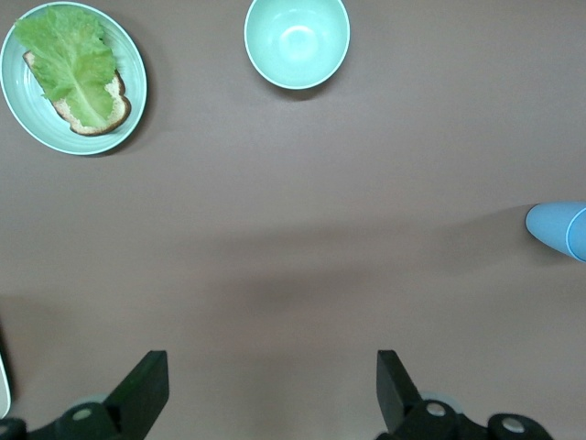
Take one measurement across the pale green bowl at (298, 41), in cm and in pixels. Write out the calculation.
Real span ~ 13.4 cm
Edge pixels: (245, 45), (348, 45)
Span in the image = 348 - 245 = 103 px
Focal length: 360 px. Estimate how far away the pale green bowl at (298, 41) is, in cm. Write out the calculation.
Distance = focal length * real span / span in the image = 360 * 13.4 / 103 = 46.8 cm
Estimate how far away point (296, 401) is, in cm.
61.4
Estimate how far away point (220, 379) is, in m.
0.605
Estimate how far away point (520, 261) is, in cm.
56.7
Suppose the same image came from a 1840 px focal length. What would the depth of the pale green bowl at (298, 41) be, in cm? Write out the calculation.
Distance = focal length * real span / span in the image = 1840 * 13.4 / 103 = 239.4 cm
